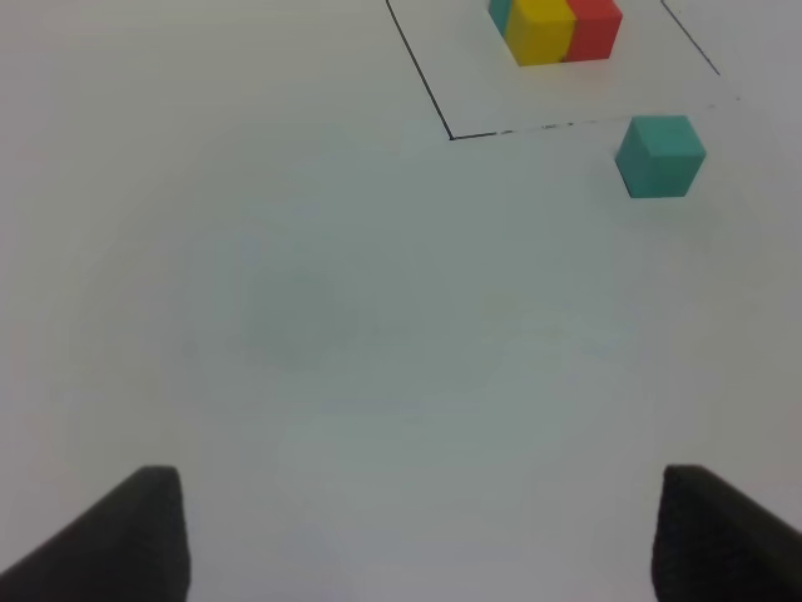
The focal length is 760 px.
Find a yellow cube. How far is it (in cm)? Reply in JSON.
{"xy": [539, 36], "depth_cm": 57.4}
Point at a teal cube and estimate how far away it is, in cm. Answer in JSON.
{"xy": [661, 156], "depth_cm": 48.2}
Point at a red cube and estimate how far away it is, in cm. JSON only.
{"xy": [599, 18], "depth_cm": 57.2}
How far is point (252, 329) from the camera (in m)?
0.423
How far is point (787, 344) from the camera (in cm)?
44.1
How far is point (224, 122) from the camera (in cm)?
52.7
